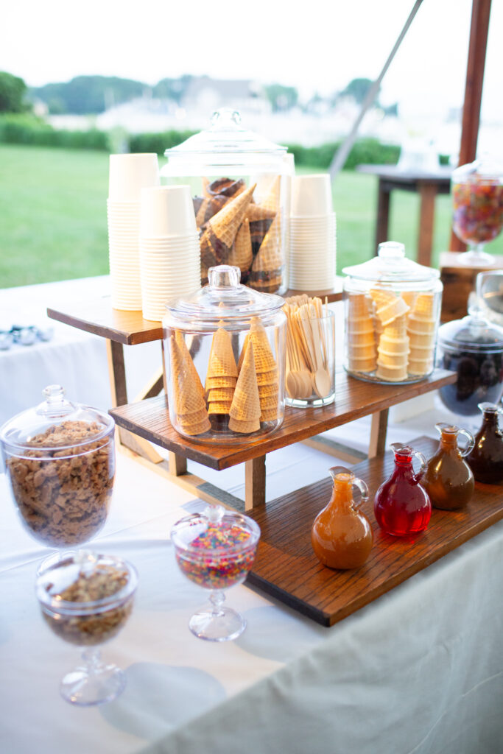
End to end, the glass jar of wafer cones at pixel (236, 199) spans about 0.3 meters.
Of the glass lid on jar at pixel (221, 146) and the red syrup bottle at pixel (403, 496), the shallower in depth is the red syrup bottle.
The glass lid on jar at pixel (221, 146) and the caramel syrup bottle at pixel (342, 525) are 0.7 meters apart.
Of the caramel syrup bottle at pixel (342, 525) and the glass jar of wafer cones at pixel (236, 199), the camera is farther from the glass jar of wafer cones.
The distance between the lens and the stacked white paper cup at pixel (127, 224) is 1.6 meters.
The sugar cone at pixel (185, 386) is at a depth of 1.4 meters.
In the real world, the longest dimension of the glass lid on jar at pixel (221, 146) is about 0.2 meters.
